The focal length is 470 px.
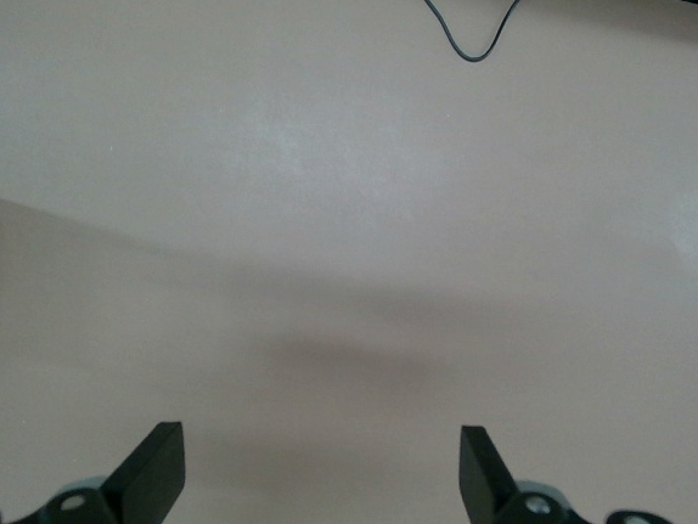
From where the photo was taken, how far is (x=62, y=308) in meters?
0.57

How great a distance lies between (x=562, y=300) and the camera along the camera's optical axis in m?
0.58

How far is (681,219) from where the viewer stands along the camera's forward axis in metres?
0.57

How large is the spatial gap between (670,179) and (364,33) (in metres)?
0.41

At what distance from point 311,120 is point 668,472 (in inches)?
25.44

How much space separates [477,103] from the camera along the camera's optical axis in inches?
21.91

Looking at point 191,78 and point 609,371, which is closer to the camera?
point 191,78

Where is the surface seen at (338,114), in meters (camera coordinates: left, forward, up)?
(0.012, 0.555, 0.173)

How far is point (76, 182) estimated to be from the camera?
1.822 ft

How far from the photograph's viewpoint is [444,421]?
1.946 feet

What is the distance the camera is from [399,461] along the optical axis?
597 millimetres

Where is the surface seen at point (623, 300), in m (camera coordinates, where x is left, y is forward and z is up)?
(-0.346, 0.583, -0.049)

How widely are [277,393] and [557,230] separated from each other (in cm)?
40.0

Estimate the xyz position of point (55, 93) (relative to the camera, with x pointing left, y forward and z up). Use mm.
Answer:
(338, 545, 195)

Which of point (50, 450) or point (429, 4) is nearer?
point (429, 4)

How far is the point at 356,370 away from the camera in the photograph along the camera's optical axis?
58.4cm

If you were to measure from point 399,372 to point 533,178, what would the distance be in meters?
0.29

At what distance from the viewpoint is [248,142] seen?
55.5cm

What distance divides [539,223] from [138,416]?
1.805 ft

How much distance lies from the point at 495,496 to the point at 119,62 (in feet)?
1.96

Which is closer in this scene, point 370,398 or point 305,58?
point 305,58
